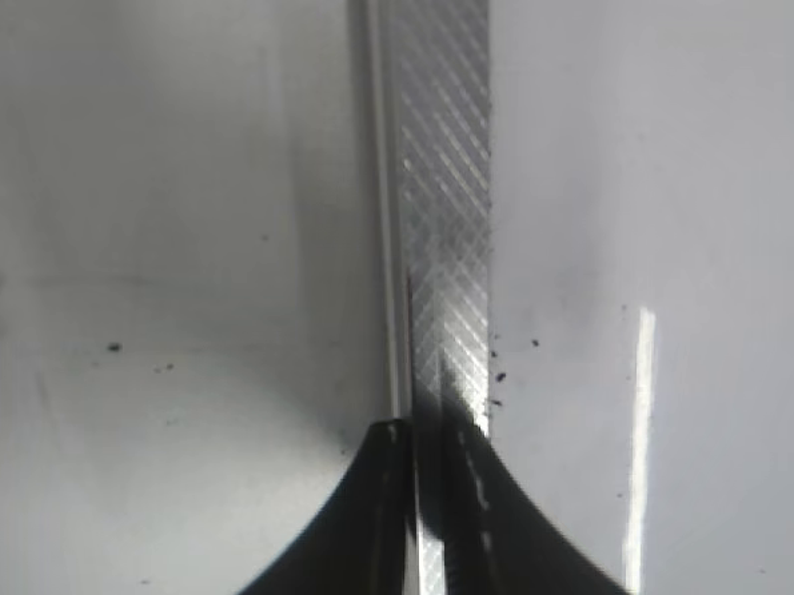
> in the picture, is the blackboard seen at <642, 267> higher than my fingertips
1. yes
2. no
1.
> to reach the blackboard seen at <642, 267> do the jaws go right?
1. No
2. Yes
2.
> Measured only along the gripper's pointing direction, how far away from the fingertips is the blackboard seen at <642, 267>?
2.4 cm
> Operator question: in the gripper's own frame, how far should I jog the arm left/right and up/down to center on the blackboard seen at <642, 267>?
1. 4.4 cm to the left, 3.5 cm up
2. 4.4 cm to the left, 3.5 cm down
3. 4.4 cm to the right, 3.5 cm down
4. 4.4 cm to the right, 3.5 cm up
4.
